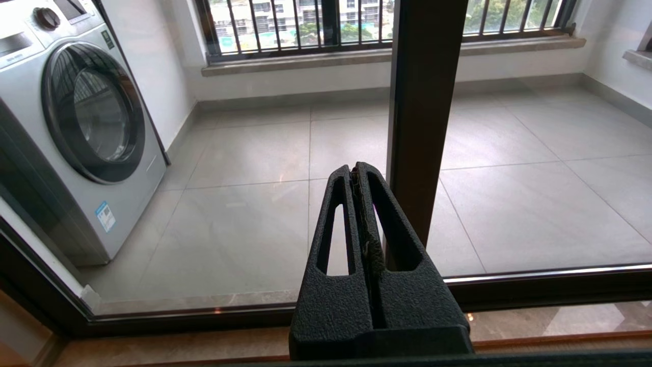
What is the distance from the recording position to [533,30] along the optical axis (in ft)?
6.970

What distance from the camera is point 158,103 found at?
1.659 meters

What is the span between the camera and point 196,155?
1769 millimetres

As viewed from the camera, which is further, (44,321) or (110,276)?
(110,276)

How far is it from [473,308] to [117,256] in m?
1.319

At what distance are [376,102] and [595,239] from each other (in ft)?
4.361

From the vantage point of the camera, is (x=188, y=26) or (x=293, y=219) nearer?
(x=293, y=219)

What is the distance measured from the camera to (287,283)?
45.56 inches

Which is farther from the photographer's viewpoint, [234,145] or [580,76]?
[580,76]

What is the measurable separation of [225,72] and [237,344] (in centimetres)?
161.5

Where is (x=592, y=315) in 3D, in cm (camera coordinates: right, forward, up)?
(81.7, 100.4, -40.1)

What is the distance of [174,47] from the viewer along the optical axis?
6.120 ft

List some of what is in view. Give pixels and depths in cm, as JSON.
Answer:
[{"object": "silver washing machine", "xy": [76, 127], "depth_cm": 102.9}, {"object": "dark vertical stile", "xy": [422, 102], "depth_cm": 55.1}]

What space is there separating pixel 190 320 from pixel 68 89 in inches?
32.11

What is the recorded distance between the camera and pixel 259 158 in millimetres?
1720

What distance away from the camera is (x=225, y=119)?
2031 mm

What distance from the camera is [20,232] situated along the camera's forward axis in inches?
33.44

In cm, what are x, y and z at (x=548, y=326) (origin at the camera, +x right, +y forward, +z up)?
(66.6, 98.1, -42.5)
